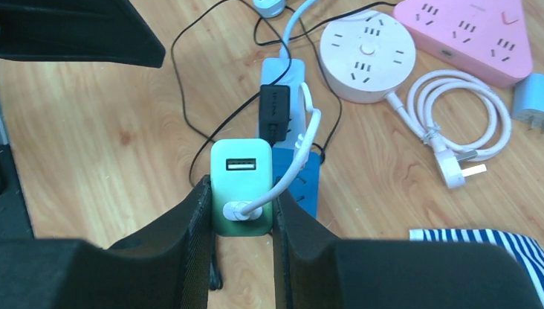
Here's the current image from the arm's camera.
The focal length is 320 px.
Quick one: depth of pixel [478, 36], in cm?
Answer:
33.9 cm.
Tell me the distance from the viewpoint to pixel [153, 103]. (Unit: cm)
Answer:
34.7 cm.
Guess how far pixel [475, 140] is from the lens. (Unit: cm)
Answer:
34.1 cm.
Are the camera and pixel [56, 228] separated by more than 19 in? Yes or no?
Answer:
No.
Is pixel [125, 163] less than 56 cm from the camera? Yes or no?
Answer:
Yes.
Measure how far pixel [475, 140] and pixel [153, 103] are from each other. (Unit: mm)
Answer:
346 mm.
